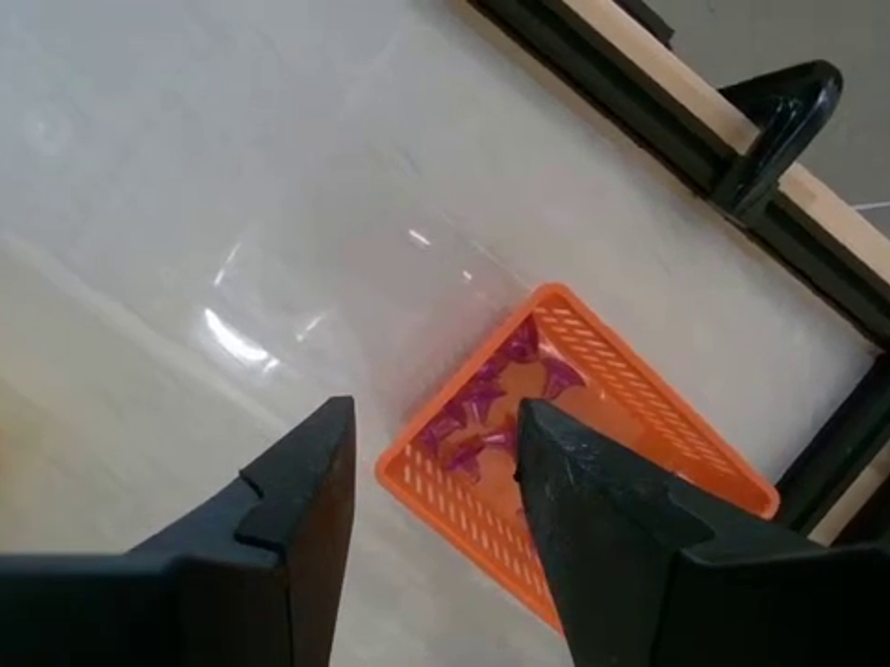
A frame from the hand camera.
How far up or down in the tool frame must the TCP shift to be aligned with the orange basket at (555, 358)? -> Down 6.6 cm
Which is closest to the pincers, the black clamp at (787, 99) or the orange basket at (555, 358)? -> The orange basket
